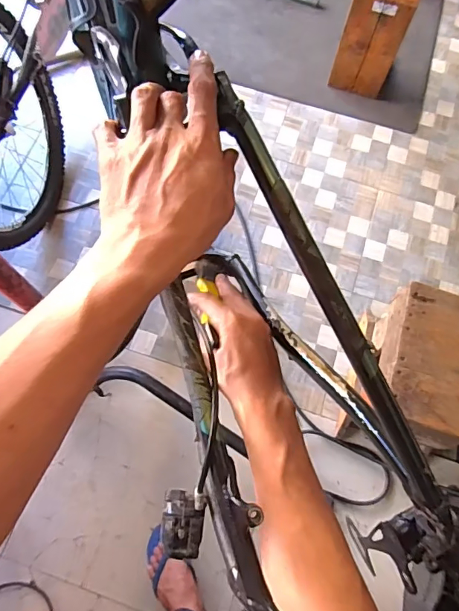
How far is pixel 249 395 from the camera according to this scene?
0.444 m

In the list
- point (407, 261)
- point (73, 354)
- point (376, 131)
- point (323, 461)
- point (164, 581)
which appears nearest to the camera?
point (73, 354)

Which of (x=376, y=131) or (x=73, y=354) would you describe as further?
(x=376, y=131)

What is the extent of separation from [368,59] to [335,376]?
4.575ft

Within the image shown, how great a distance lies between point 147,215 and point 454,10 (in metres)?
2.064

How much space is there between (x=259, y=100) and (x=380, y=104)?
1.478ft

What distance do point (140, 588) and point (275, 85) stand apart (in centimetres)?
167.0

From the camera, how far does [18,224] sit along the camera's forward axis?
51.54 inches

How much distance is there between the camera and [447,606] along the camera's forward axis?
3.556ft

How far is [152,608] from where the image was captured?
1175mm

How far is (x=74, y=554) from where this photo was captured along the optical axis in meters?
1.199

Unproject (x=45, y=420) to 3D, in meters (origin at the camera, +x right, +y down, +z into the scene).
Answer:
(-0.097, 0.060, 0.245)

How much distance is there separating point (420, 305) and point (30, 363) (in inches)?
36.49

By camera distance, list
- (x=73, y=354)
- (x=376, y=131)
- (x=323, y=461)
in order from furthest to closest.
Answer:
1. (x=376, y=131)
2. (x=323, y=461)
3. (x=73, y=354)

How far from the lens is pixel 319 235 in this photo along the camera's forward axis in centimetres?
149.7

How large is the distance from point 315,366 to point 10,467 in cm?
29.9

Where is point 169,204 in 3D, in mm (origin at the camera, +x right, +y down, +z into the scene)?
(-39, -68, 298)

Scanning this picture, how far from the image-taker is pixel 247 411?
17.44 inches

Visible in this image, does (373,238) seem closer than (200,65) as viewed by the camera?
No

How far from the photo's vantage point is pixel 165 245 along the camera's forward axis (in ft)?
0.952

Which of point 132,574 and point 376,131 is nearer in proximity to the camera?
point 132,574

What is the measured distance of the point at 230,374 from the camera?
1.480ft

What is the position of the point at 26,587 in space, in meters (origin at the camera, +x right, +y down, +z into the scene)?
(-0.498, 0.691, 1.173)
